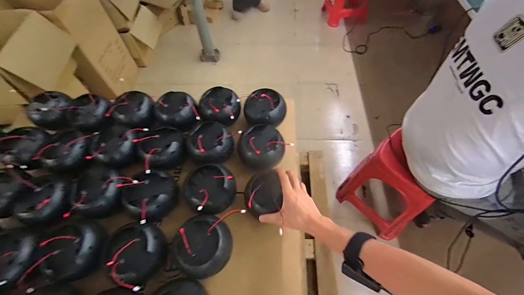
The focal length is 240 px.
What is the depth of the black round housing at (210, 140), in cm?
68.1
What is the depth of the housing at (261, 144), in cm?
65.4
